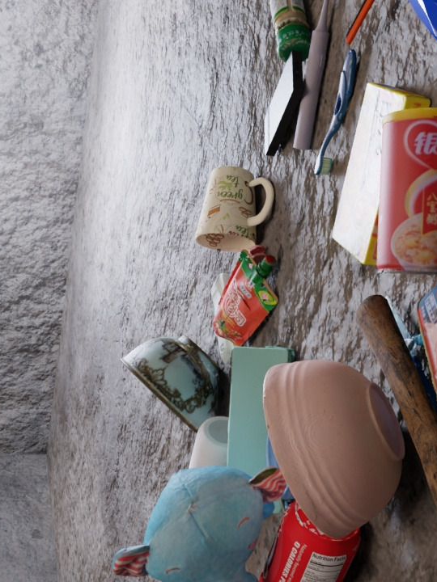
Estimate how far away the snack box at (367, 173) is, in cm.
67.2
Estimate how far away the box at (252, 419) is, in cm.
87.4
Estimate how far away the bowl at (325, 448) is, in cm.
61.6
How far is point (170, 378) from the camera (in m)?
1.05
